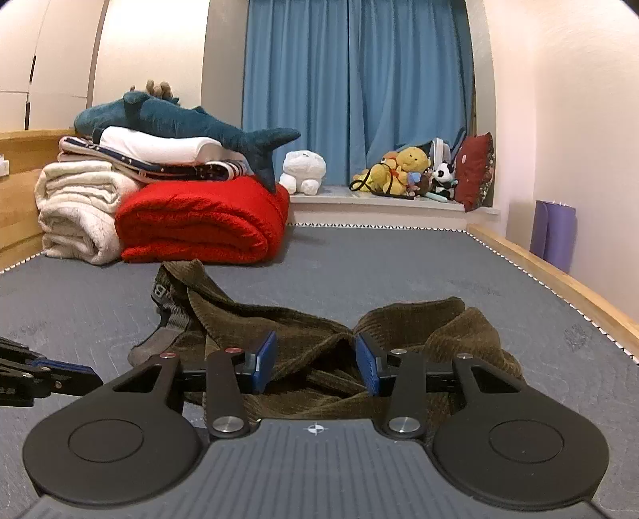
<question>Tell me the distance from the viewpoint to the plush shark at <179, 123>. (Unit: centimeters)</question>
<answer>Roughly 98.5 cm.</answer>
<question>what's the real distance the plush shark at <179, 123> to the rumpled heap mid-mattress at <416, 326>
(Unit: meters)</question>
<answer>Estimated: 1.092 m.</answer>
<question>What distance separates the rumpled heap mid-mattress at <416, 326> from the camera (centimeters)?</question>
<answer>43.7 cm, roughly.</answer>
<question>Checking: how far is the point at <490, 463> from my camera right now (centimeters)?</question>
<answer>The camera is 4.1 cm from the point at <490, 463>.</answer>
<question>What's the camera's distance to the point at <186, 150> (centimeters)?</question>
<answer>It's 88.9 cm away.</answer>
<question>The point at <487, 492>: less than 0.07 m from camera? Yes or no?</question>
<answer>yes</answer>
